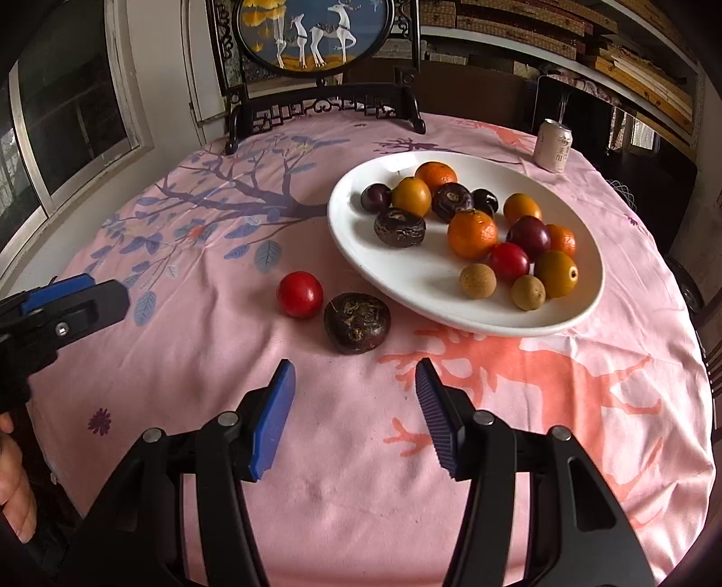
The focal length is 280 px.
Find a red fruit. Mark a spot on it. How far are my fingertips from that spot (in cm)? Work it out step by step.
Where the fingertips would meet: pixel (359, 371), depth ≈ 12.9 cm
Red fruit: pixel (299, 293), depth ≈ 17.7 cm
Forward = object depth − fingertip depth = 17.7 − 12.9 = 4.8 cm
Right of the fingertips ≈ -3.8 cm
Down from the fingertips ≈ -3.7 cm
Total distance = √(forward² + right² + down²) = √(4.8² + (-3.8)² + (-3.7)²) = 7.2 cm
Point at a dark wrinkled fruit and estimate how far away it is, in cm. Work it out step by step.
Location: (357, 322)
Edge pixels: (324, 325), (390, 320)
Span in the image = √((390 − 324)² + (325 − 320)²) = 66 px
Actual span ≈ 4.0 cm
Depth = focal length × actual span ÷ span in the image = 280 × 4.0 ÷ 66 = 17.0 cm
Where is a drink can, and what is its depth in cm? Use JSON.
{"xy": [553, 146], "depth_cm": 33.4}
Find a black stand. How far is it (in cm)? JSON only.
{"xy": [315, 95], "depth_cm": 44.8}
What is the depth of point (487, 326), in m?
0.139
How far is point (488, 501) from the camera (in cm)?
4.5
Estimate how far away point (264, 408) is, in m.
0.084
